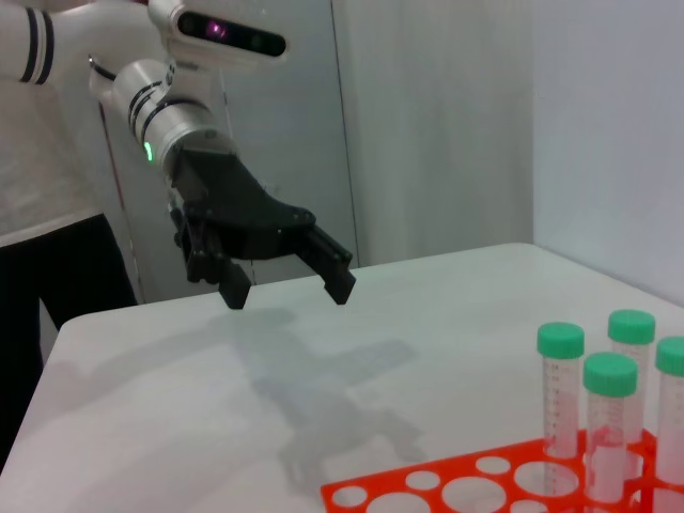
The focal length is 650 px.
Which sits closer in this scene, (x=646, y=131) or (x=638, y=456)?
(x=638, y=456)

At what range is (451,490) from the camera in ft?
1.05

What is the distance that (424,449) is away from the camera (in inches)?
17.01

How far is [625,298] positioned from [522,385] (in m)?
0.23

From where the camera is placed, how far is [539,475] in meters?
0.33

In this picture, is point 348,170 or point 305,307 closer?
point 305,307

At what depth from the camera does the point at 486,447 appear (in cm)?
43.1

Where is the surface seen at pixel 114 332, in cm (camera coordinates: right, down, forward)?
(-23.7, 7.6, 65.9)

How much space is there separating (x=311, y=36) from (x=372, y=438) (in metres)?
1.30

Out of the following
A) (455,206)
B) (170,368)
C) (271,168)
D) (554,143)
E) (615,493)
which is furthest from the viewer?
(271,168)

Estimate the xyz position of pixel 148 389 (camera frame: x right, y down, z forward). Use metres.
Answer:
(-0.166, 0.108, 0.536)

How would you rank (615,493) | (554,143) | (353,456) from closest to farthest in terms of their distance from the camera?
(615,493) < (353,456) < (554,143)

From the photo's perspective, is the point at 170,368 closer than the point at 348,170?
Yes

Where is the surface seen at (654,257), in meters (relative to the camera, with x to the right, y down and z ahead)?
(0.315, -0.001, 0.675)

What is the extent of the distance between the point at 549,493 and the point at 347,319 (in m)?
0.36

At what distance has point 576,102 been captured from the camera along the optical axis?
75.4 centimetres

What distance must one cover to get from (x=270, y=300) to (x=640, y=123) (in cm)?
43.0

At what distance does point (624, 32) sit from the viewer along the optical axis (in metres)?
0.67

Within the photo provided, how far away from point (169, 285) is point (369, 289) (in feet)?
3.46

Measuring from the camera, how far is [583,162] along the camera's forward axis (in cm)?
75.9

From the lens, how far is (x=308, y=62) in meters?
1.58

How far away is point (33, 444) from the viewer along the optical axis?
46.7 centimetres

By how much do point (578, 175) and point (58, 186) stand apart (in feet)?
2.53
